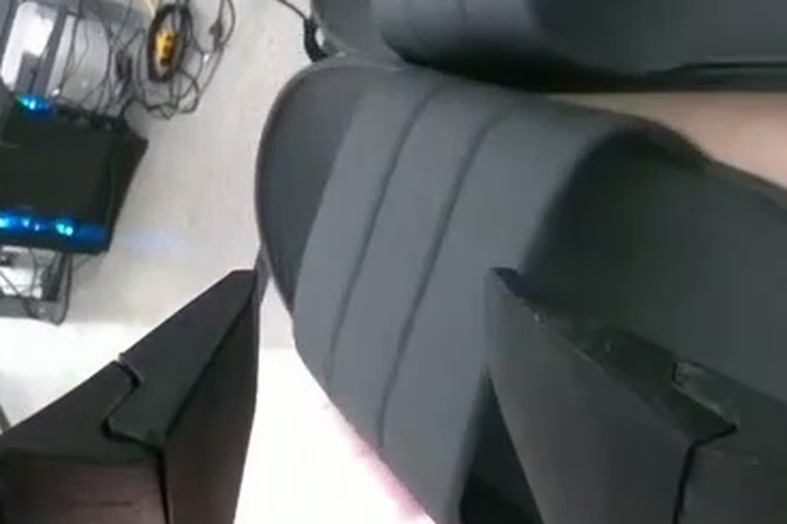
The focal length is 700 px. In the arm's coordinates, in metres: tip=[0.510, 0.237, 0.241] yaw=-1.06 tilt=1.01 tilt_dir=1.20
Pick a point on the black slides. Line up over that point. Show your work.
Black slides: at (403, 232)
Where the gripper would land: (537, 327)
Offset right in the picture: about -0.017 m
Offset up in the picture: about 0.020 m
Picture right, in the arm's axes = (cos(yaw), sin(yaw)) = (cos(-1.06), sin(-1.06)) = (0.489, -0.872)
Picture up, in the arm's axes = (-sin(yaw), cos(yaw)) = (0.872, 0.489)
Move = offset right * picture right + offset up * picture up = -0.017 * (0.489, -0.872) + 0.020 * (0.872, 0.489) = (0.009, 0.025) m
Goal = tip + move = (0.510, 0.237) + (0.009, 0.025) = (0.519, 0.262) m
Length of the move = sqrt(0.009^2 + 0.025^2) = 0.027 m
Lined up before the move (within 0.02 m)? 0.027 >= 0.02, so no
